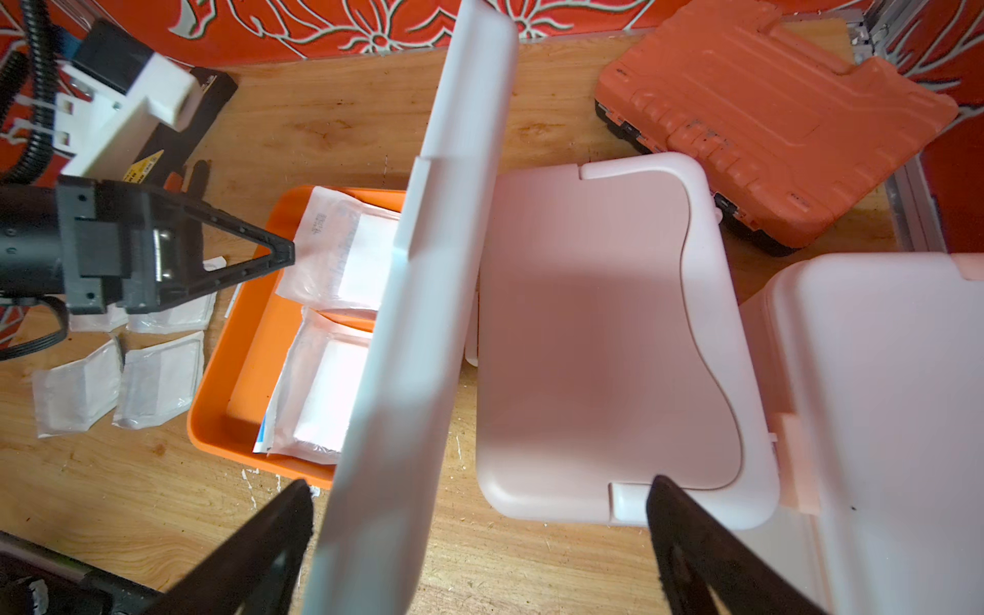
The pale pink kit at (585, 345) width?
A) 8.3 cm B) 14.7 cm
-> B) 14.7 cm
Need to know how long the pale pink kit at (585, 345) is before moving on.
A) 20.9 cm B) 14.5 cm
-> A) 20.9 cm
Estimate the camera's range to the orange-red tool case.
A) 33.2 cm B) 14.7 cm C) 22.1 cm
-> A) 33.2 cm
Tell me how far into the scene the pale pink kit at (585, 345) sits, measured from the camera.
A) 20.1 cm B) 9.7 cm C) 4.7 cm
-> A) 20.1 cm
